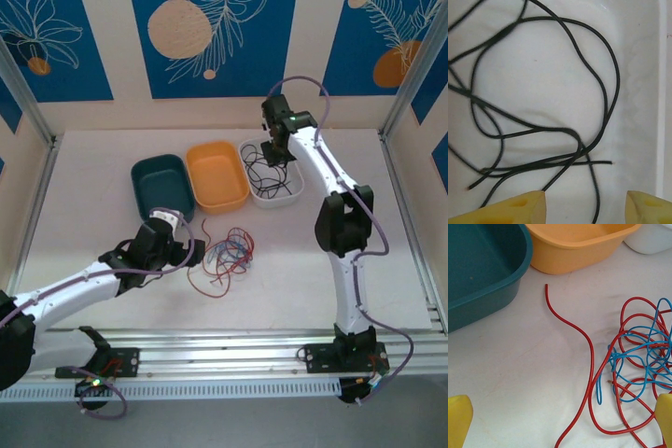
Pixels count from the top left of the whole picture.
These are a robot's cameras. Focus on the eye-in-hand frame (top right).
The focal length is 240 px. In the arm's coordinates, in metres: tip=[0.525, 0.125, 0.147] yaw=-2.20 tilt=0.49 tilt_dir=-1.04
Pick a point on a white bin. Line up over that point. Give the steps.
White bin: at (660, 93)
Spot straight below the gripper: (557, 152)
Offset right in the picture: about 0.066 m
Offset up in the picture: about 0.049 m
Picture right, in the arm's axes = (cos(yaw), sin(yaw)) = (cos(-2.20), sin(-2.20)) = (-0.589, -0.808)
Picture up, in the arm's axes = (-sin(yaw), cos(yaw)) = (0.808, -0.589)
Move = offset right * picture right + offset up * picture up = 0.066 * (-0.589, -0.808) + 0.049 * (0.808, -0.589) = (0.001, -0.082) m
Target = tip + move = (0.525, 0.125) + (0.001, -0.082) = (0.526, 0.043) m
Distance to move = sqrt(0.001^2 + (-0.082)^2) = 0.082 m
Lined up before moving (within 0.02 m)? 0.082 >= 0.02, so no
